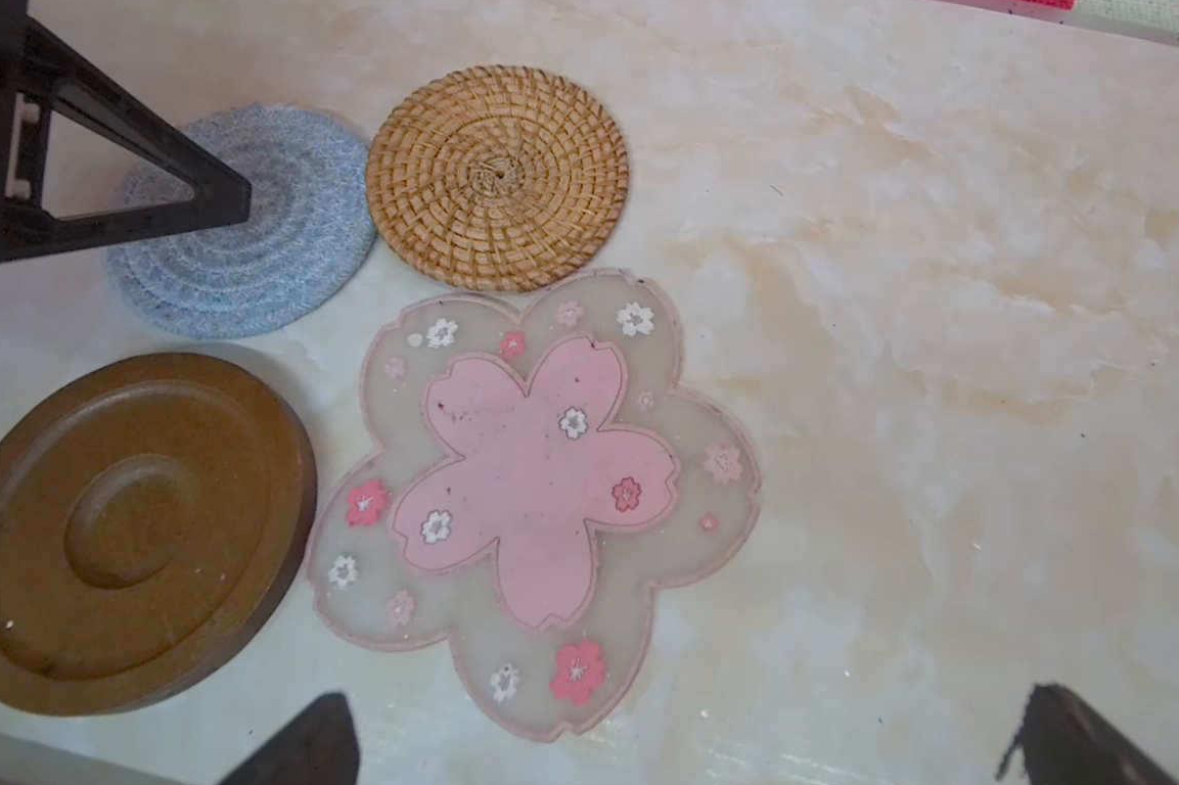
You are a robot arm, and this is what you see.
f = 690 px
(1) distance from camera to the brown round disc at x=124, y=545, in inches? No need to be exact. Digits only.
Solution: 9
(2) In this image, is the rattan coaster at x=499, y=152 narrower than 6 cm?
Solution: no
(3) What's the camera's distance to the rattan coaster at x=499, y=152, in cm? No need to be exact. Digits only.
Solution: 30
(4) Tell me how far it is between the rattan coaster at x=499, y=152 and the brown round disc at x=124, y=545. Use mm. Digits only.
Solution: 190
